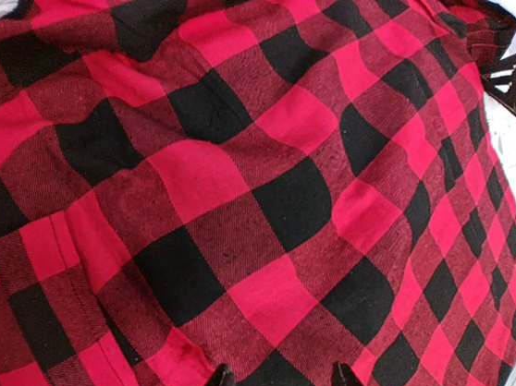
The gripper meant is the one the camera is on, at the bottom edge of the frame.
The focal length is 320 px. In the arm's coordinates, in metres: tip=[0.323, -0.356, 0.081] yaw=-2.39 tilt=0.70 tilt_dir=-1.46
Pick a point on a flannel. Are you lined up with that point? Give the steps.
Flannel: at (258, 186)
Where the gripper would land, going straight down: (227, 331)
Offset right in the picture ≈ 0.015 m
Offset up in the picture ≈ 0.073 m
Picture right, in the arm's axes = (cos(yaw), sin(yaw)) = (cos(-2.39), sin(-2.39)) = (-0.731, -0.683)
Picture up, in the arm's axes = (-sin(yaw), cos(yaw)) = (0.683, -0.731)
Move = offset right * picture right + offset up * picture up = 0.015 * (-0.731, -0.683) + 0.073 * (0.683, -0.731) = (0.039, -0.064) m
Goal = tip + move = (0.323, -0.356) + (0.039, -0.064) = (0.362, -0.420) m
Length of the move = sqrt(0.039^2 + (-0.064)^2) = 0.075 m
Lined up (within 0.02 m)? 0.075 >= 0.02, so no
